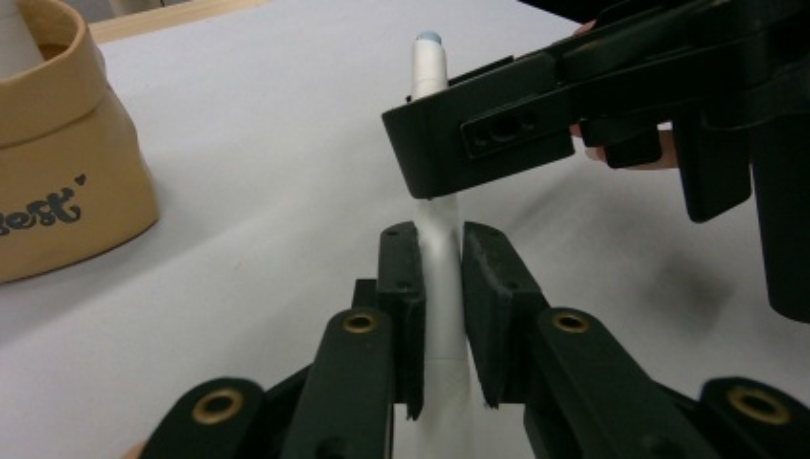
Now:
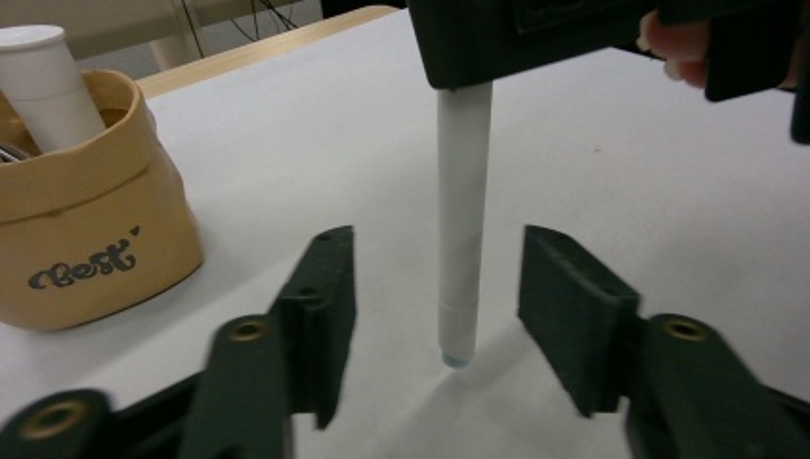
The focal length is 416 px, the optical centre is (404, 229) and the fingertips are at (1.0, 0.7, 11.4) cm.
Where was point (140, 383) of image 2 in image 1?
[90, 344]
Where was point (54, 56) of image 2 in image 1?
out of view
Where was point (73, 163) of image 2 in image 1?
[5, 96]
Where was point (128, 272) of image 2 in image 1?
[74, 224]
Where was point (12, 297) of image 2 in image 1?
out of view
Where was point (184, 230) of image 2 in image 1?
[137, 183]
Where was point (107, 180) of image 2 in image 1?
[47, 120]
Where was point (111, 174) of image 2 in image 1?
[51, 114]
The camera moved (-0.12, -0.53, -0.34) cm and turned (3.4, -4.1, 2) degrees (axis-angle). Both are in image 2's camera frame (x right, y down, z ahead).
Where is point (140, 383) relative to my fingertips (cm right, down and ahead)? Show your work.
Match in image 1: (90, 344)
Lens distortion: small
Corrected for the turn = (90, 344) rotated by (-3.4, 4.1, -2) degrees = (134, 375)
Parallax in y = 375 - 383 = -8 px, too small to triangulate
Estimated depth ≈ 15.4 cm
Right of the camera = (x - centre x) × depth / focal length = (140 - 404) × 15.4 / 416 = -9.8 cm
Down from the camera = (y - centre y) × depth / focal length = (383 - 229) × 15.4 / 416 = 5.7 cm
Offset = (right, down, depth) - fingertips = (-9.8, 5.7, 15.4) - (1.0, 0.7, 11.4) = (-10.8, 5.0, 4.0) cm
Between the fingers? no
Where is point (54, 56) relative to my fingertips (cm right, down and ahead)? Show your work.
Match in image 1: out of view, so can't triangulate
Estimated depth ≈ 14.2 cm
Right of the camera ≈ -12.1 cm
Down from the camera ≈ -6.0 cm
Offset = (right, down, depth) - fingertips = (-12.1, -6.0, 14.2) - (1.0, 0.7, 11.4) = (-13.1, -6.7, 2.8) cm
Between the fingers? no
